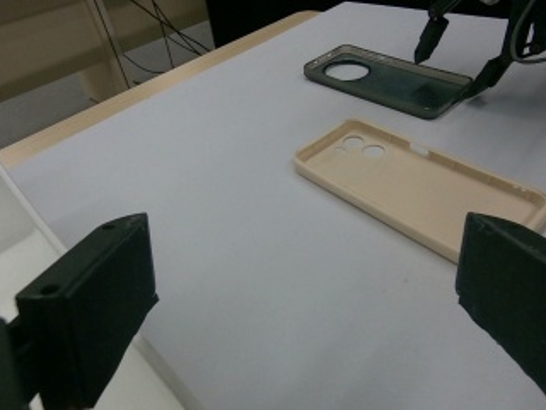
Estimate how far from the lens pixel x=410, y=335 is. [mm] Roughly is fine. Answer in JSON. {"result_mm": 188}
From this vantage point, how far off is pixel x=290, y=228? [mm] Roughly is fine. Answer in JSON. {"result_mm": 254}
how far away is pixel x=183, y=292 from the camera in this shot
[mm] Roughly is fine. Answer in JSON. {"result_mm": 223}
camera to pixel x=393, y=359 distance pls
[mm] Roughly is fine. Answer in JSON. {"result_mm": 180}
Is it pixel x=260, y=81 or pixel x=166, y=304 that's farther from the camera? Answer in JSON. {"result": "pixel x=260, y=81"}
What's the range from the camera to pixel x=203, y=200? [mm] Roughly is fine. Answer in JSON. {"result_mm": 286}
